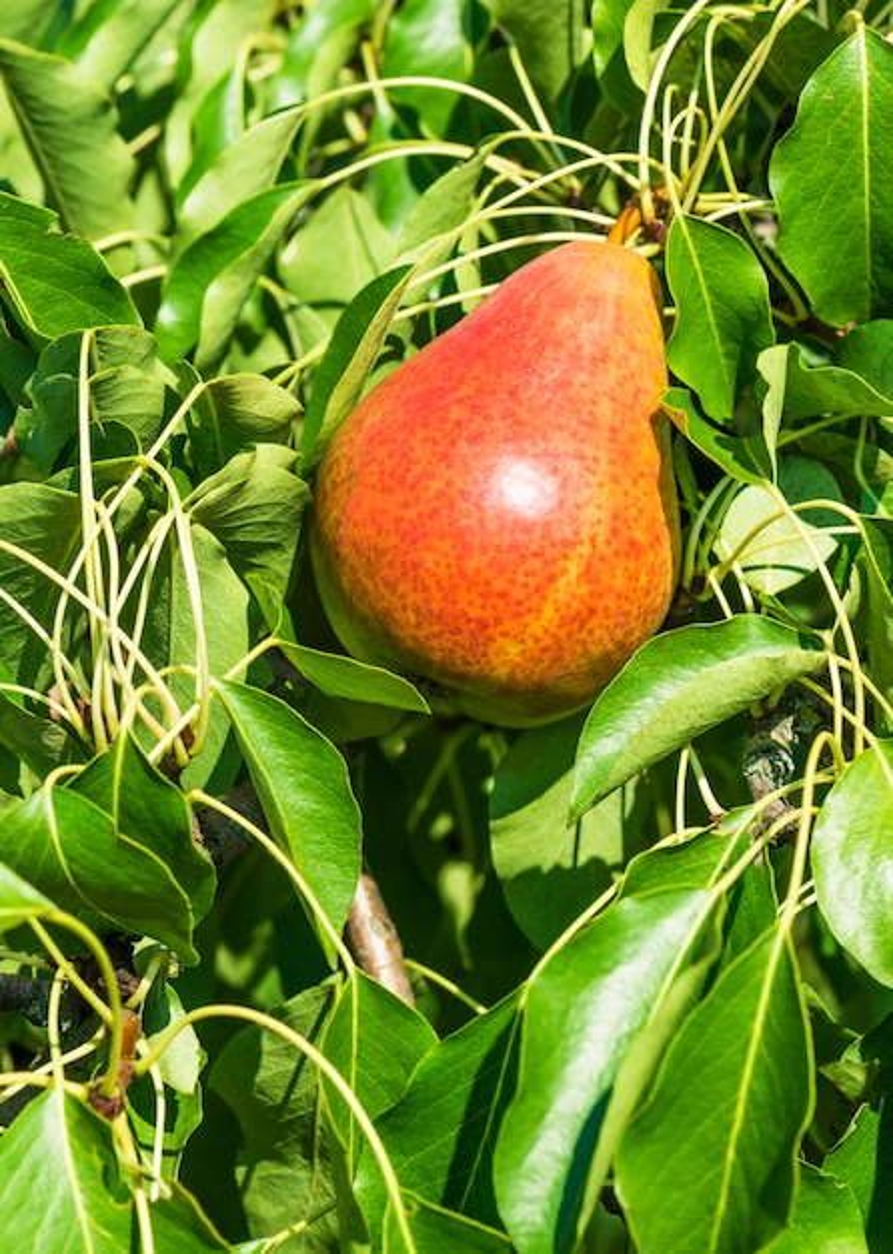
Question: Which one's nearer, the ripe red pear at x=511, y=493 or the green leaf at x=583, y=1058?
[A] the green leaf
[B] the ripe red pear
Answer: A

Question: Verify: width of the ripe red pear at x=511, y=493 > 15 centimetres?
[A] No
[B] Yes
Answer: A

